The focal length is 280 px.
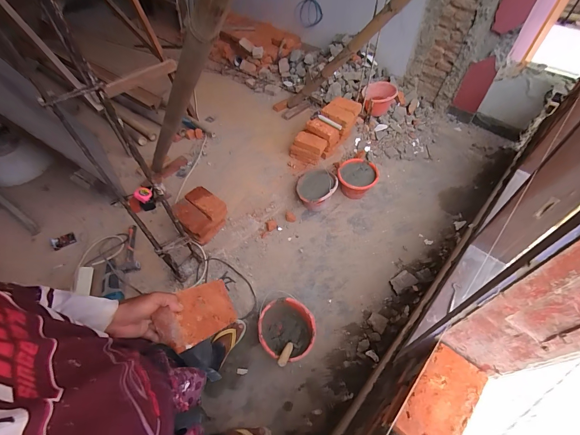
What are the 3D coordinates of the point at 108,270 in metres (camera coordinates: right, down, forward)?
(-0.931, 0.272, 1.446)

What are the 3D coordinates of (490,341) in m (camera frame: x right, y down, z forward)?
(0.349, 0.216, 0.492)

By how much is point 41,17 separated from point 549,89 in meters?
3.205

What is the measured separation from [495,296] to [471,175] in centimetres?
179.7

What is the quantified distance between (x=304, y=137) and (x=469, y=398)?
65.90 inches

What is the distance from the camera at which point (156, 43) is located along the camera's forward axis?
6.683ft

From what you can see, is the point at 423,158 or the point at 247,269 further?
the point at 423,158

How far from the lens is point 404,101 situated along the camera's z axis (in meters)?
2.366

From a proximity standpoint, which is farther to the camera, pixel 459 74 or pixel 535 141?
pixel 459 74

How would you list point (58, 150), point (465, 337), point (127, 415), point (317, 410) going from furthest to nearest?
point (58, 150) → point (317, 410) → point (465, 337) → point (127, 415)

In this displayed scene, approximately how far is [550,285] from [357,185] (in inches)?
57.06

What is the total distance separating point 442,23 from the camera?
6.623ft

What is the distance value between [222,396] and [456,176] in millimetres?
1910

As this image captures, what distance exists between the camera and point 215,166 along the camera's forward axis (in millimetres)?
2026

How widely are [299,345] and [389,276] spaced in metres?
0.607

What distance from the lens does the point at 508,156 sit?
85.46 inches

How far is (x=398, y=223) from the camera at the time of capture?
1.748 m

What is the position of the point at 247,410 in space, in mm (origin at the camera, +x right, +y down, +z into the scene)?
(-174, 797, 1165)

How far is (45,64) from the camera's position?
1.861m

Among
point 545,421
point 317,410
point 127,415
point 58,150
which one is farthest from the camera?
point 545,421

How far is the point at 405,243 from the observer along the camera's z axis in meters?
1.658

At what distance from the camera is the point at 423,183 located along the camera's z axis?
194.6cm

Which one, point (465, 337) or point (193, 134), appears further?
point (193, 134)
